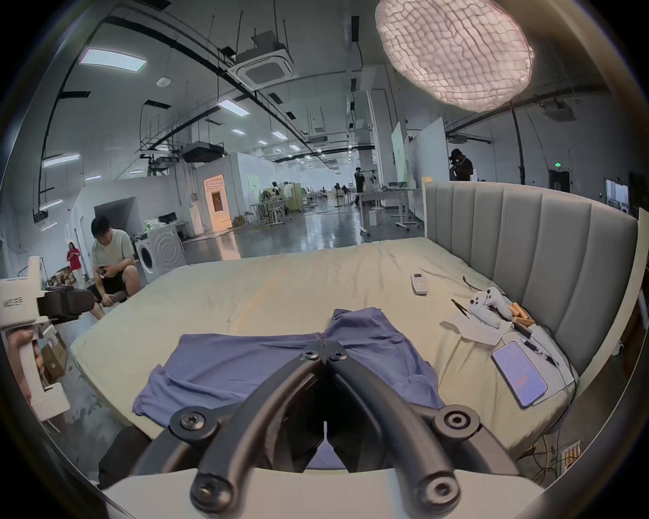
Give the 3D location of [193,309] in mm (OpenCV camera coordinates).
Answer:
(-540, 206, 656)

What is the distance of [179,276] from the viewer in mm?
1088

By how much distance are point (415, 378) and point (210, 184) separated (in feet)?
27.900

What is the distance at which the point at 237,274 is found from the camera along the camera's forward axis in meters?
0.969

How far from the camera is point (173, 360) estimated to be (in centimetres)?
38.3

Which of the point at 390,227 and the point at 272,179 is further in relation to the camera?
the point at 272,179

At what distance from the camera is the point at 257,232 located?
16.800 feet

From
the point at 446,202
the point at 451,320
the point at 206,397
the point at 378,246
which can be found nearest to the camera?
the point at 206,397

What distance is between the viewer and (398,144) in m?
3.458

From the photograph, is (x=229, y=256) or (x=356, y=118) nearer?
(x=229, y=256)

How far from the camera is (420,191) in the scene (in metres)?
3.317

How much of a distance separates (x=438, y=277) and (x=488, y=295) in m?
0.222

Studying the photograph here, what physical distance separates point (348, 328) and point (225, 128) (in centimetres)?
861.1

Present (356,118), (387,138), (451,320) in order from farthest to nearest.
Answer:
(356,118), (387,138), (451,320)

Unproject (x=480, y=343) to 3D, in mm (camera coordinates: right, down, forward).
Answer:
(373, 200, 332)

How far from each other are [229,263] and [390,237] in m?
2.473

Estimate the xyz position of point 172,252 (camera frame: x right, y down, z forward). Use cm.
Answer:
(-234.8, -11.5, 235.6)

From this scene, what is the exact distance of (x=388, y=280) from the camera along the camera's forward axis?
0.699 meters

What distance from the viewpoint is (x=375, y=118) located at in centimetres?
485.1

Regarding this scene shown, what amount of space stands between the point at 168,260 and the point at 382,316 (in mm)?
3097

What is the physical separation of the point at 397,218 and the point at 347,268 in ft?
13.337

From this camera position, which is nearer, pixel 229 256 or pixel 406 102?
pixel 229 256

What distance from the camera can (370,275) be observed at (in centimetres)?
76.3
